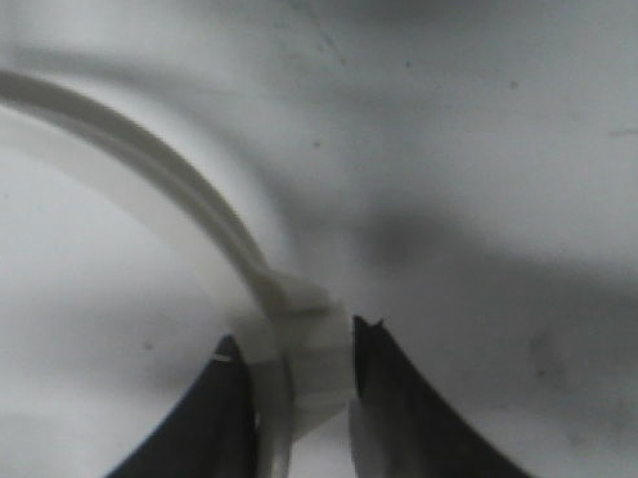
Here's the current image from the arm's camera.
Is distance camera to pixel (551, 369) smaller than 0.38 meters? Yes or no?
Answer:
Yes
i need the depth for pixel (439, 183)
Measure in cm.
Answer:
The camera is 14.0 centimeters from pixel (439, 183).
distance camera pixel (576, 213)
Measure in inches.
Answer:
Estimated at 5.6 inches.
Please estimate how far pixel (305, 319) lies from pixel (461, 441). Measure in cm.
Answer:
Around 3.7 centimeters.
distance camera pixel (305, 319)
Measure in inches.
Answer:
About 4.3 inches from the camera.
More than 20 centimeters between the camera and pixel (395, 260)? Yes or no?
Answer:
No
